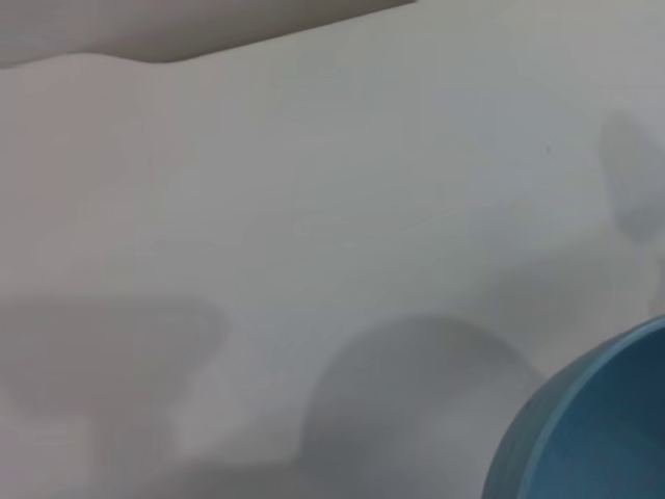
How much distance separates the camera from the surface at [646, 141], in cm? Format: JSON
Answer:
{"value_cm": 44.0}
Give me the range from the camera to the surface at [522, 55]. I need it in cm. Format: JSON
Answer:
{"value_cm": 45.2}
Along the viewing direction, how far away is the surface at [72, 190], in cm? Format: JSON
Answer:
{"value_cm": 32.4}
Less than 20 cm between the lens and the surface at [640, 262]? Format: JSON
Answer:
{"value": false}
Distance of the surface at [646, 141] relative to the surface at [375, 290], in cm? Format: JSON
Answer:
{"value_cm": 24.1}
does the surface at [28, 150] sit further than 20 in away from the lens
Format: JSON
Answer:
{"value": false}
